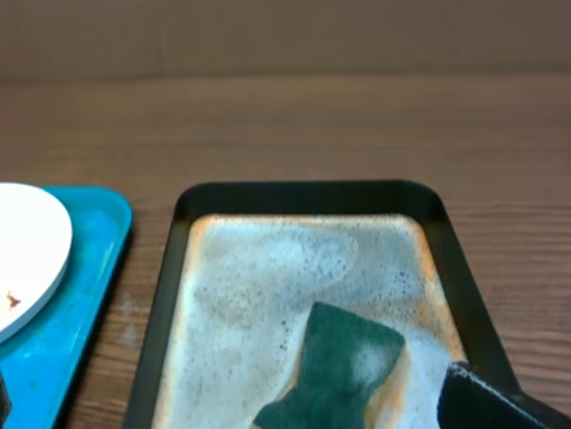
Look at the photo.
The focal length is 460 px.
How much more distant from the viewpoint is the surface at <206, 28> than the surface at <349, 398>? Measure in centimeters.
Depth difference is 31.7 centimeters.

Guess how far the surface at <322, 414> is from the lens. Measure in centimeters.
Maybe 22.2 centimeters.

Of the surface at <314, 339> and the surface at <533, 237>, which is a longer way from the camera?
The surface at <533, 237> is further.

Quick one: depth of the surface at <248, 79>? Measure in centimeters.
Depth: 58.5 centimeters.

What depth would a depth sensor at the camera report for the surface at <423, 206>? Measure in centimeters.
Looks like 35.0 centimeters.

